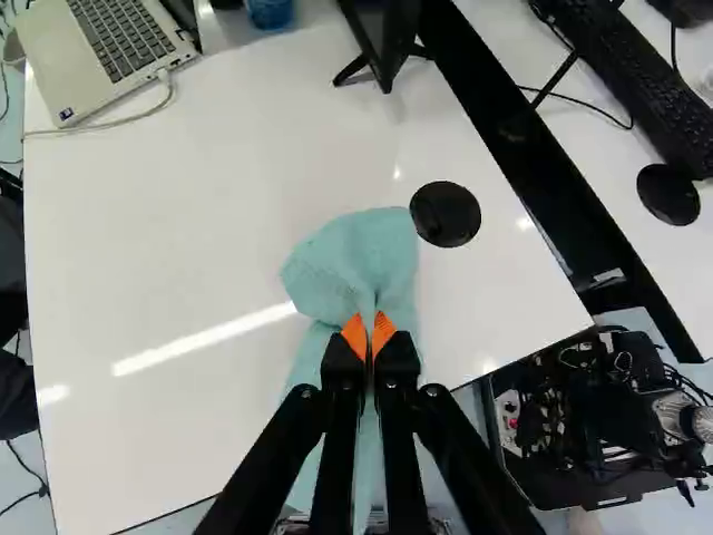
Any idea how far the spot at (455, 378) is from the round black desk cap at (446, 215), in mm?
188
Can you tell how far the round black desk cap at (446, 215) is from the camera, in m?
0.328
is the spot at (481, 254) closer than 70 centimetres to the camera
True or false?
true
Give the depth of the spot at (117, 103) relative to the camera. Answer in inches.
14.4
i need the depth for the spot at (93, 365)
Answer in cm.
27.7
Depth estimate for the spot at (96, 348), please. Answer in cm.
28.1
